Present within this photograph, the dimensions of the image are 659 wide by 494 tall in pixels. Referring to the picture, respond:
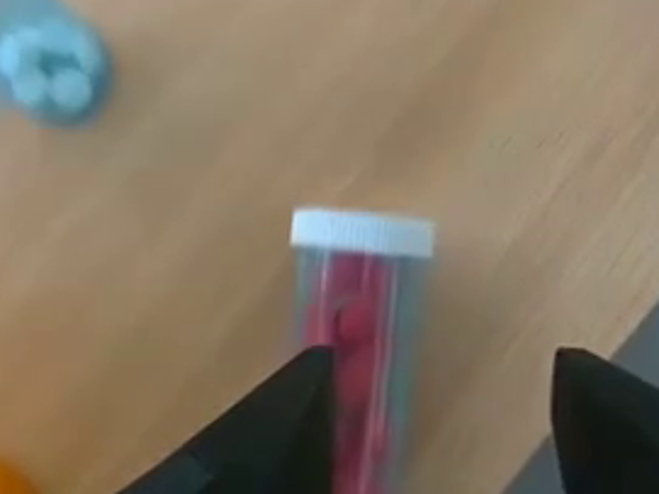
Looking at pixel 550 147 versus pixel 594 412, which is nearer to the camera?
pixel 594 412

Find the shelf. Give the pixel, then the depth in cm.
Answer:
(565,45), 16.1 cm

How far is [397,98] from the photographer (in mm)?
164

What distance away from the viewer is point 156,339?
0.17 meters

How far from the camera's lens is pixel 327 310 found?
14.2cm

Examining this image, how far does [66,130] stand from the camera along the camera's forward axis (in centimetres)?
16.9

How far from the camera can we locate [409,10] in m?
0.16

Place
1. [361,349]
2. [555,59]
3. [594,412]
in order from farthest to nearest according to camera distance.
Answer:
[555,59] > [361,349] > [594,412]

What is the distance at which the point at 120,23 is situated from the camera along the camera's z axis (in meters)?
0.17

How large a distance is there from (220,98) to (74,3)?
0.04 m

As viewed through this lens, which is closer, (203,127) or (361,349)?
(361,349)

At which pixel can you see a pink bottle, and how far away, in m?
[358, 373], 0.142 m

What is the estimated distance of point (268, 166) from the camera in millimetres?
165

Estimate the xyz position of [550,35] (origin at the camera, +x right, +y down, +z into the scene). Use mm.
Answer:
(46, -44, 162)

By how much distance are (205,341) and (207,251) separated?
19mm

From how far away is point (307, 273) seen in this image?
5.71 inches

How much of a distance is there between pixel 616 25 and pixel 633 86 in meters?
0.01

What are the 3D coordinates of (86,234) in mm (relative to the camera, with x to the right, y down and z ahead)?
(-50, -3, 167)

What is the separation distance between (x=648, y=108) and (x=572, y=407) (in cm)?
8.9
